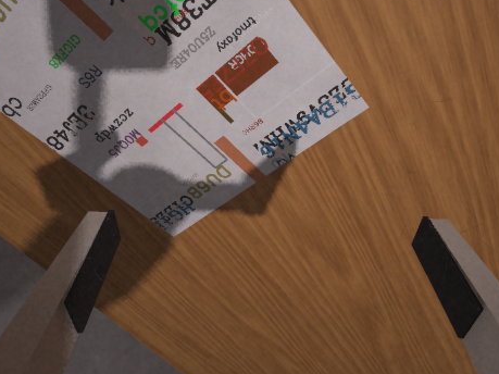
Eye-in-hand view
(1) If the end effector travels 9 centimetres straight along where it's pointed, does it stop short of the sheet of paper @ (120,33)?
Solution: Yep
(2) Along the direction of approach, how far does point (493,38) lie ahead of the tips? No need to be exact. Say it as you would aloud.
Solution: Thirteen centimetres
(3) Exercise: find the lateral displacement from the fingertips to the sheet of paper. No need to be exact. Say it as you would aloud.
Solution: Nine centimetres left
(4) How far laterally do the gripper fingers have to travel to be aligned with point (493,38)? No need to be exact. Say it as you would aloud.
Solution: Fifteen centimetres right
